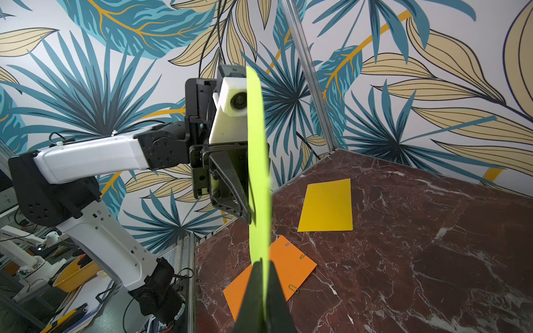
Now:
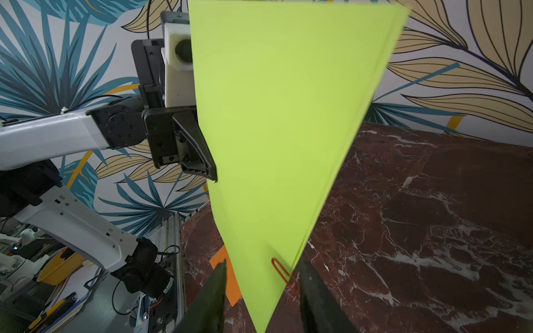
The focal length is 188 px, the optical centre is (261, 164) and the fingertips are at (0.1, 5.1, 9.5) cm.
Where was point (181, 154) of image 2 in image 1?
[213, 189]
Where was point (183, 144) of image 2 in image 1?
[216, 181]
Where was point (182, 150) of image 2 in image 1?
[215, 186]
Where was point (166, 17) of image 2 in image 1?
[224, 70]
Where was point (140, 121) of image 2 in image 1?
[181, 149]
